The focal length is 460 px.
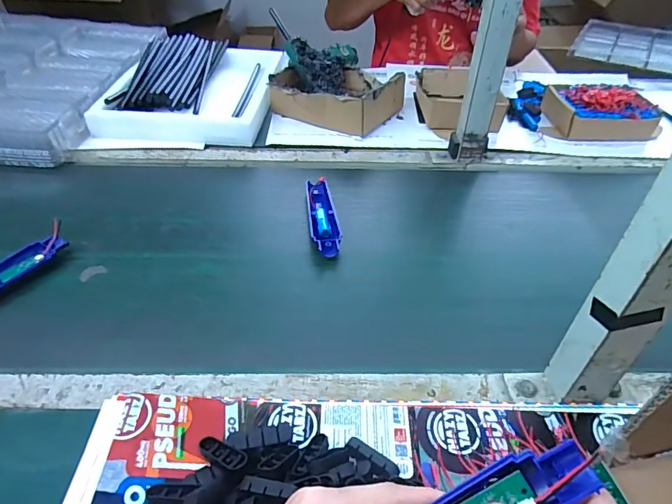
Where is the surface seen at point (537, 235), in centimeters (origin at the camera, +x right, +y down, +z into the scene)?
(27.6, -2.3, 62.9)

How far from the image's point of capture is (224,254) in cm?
59.7

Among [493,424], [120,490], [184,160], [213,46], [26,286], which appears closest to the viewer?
[120,490]

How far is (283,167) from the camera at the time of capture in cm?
75.8

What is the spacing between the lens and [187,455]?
382 millimetres

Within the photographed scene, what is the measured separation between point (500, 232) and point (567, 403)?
0.28m

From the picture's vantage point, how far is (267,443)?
379 millimetres

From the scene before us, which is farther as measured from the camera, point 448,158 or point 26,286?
point 448,158

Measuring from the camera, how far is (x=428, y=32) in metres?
1.14

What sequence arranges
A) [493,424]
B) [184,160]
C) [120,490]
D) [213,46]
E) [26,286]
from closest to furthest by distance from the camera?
[120,490] < [493,424] < [26,286] < [184,160] < [213,46]

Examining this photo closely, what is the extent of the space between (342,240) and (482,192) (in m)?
0.28

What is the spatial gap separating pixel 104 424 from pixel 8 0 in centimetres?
206.4

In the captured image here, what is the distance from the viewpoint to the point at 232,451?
1.220 feet

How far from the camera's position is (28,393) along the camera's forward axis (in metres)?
0.44

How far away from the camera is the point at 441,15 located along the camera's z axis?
1.12m

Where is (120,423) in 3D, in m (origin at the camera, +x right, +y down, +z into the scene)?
(-0.186, 0.148, 0.397)

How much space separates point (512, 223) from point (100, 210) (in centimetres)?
60.7

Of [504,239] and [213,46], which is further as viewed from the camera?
[213,46]

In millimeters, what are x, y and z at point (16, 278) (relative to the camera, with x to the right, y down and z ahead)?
(-377, 32, 540)

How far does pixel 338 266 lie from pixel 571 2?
2.12 m

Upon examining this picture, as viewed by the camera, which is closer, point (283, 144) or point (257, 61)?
point (283, 144)

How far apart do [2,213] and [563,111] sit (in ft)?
3.07

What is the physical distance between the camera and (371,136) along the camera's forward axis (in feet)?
2.71
